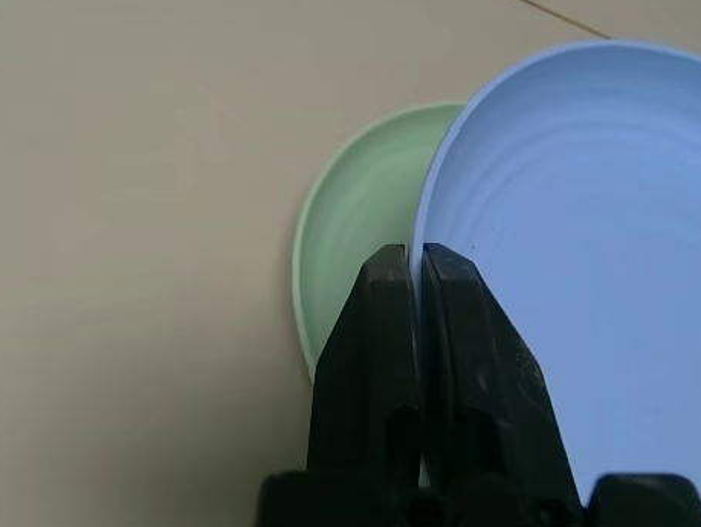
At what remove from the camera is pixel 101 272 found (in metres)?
0.207

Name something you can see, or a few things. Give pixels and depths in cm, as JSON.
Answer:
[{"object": "pale green plate", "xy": [353, 228], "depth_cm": 23.3}]

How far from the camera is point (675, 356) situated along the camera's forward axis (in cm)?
16.3

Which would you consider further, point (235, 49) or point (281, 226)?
point (235, 49)

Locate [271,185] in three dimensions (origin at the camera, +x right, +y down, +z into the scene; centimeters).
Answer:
(-3.2, -3.2, 24.2)

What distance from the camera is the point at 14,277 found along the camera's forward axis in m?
0.199

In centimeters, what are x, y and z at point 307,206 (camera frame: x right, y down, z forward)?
(-1.6, -2.2, 22.4)

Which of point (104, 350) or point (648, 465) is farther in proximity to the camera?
point (104, 350)

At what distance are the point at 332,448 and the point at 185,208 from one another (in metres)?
0.170

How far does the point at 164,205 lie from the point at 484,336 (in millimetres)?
168

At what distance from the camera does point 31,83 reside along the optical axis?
0.245 m

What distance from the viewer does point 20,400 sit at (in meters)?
0.179

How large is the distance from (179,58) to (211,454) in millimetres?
179

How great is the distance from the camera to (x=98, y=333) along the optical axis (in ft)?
0.642

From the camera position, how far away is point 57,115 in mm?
239

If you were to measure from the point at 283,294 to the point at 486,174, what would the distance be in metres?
0.091

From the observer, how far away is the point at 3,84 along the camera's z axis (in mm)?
241

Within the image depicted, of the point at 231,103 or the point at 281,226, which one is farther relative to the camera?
the point at 231,103
